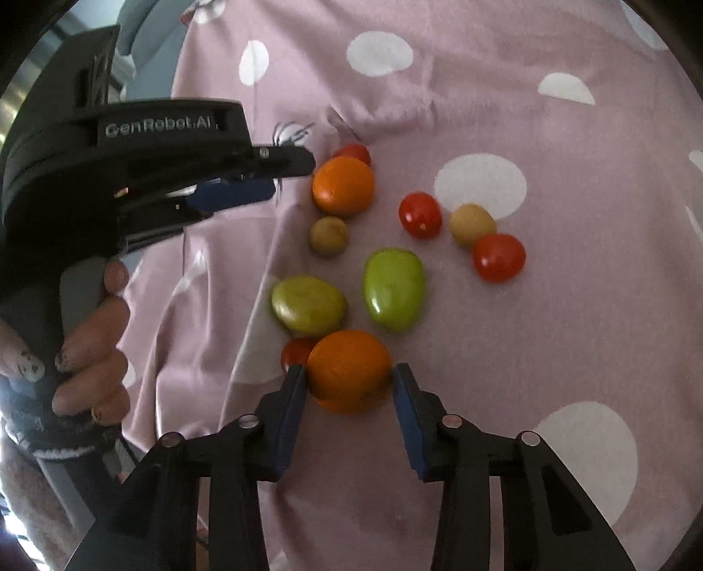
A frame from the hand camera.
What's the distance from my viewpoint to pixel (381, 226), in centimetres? 18.3 cm
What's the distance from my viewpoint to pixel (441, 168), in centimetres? 18.3 cm
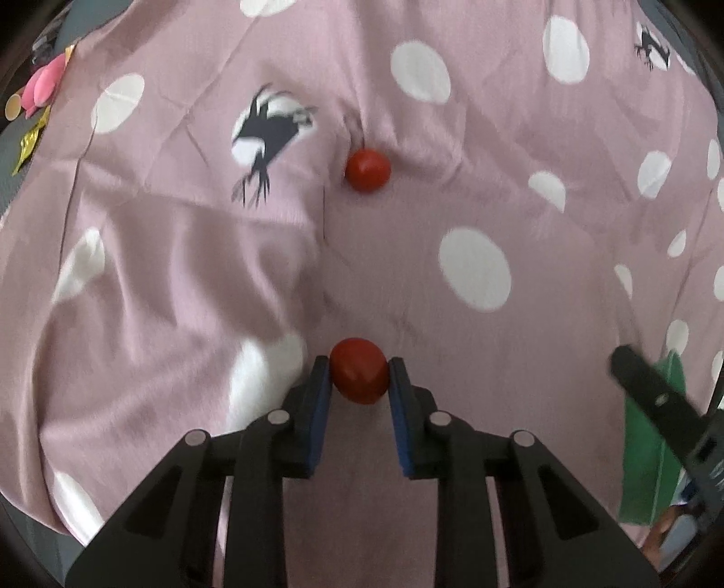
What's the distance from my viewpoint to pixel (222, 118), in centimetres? 16.7 cm
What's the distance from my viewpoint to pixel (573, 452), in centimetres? 15.2 cm
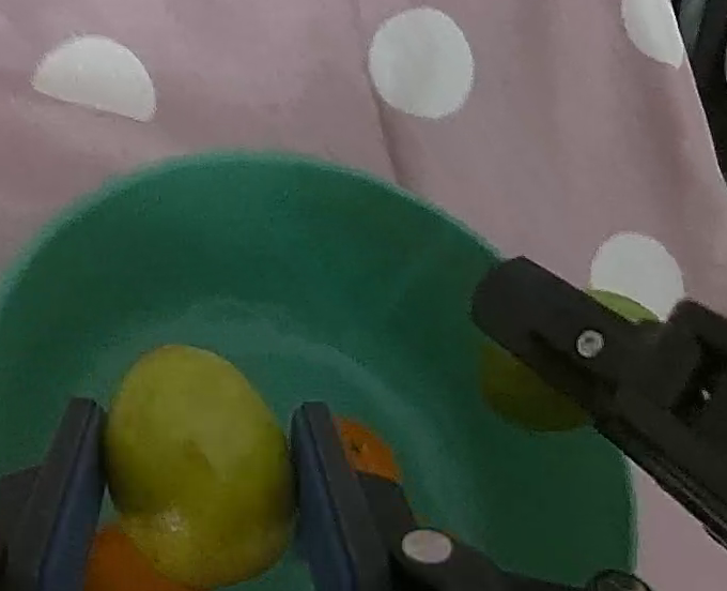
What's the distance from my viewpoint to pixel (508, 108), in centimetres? 39.1 cm
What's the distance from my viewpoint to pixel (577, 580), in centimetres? 20.1 cm
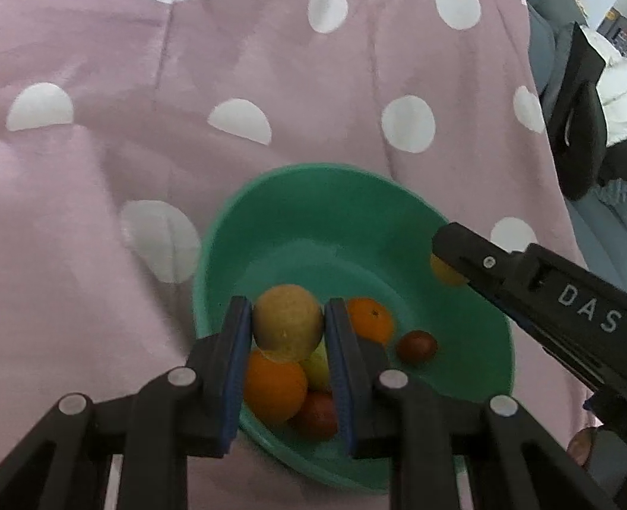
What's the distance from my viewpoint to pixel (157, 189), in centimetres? 25.3 cm
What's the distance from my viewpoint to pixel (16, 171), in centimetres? 20.5 cm
